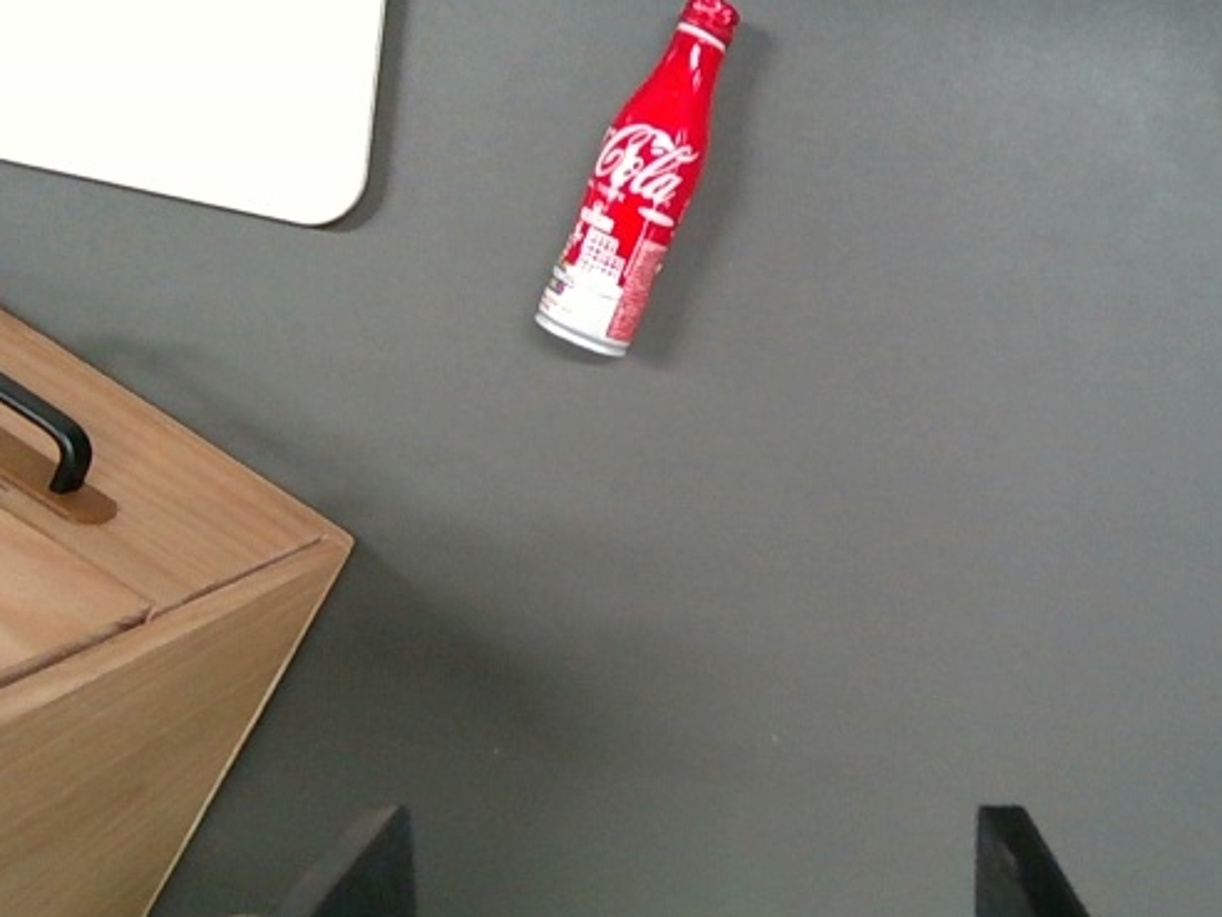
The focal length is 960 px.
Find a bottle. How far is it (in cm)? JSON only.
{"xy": [651, 147], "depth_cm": 47.4}
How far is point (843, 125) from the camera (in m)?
0.511
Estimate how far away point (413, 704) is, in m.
0.610
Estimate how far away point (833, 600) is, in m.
0.570
